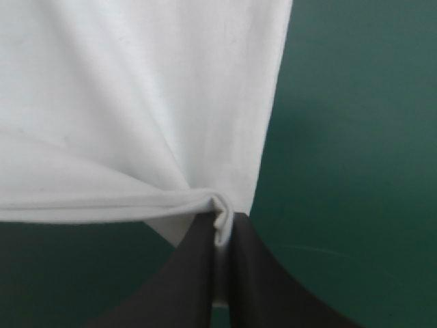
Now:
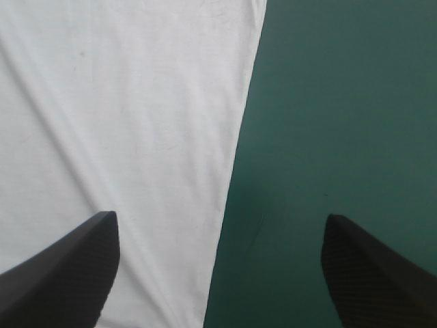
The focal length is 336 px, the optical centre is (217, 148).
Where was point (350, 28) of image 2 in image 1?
out of view
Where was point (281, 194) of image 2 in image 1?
[316, 185]
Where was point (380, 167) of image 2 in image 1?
out of view
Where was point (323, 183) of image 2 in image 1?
[390, 170]
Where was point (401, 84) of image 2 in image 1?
out of view
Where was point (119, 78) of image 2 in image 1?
out of view
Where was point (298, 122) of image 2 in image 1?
[362, 64]
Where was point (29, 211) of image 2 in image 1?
out of view
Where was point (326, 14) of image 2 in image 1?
out of view
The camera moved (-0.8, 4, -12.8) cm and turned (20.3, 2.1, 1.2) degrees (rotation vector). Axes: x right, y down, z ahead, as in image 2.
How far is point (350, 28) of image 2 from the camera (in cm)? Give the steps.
Same point in image 1: out of view, so can't triangulate
Depth ≈ 30.3 cm
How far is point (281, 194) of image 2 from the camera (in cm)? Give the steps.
Same point in image 1: (316, 185)
Lens distortion: small
Corrected for the turn = (316, 185) rotated by (-20.3, -2.1, -1.2) degrees = (315, 313)
Disparity in y = 313 − 194 = 119 px
Pixels from centre = 313 − 148 = 165 px
Depth = (focal length × move down − pixels from centre × move ahead) ÷ disparity = (336 × 4 − 165 × (-12.8)) ÷ 119 = (1344 − (-2112)) ÷ 119 = 3456 ÷ 119 = 29.0 cm
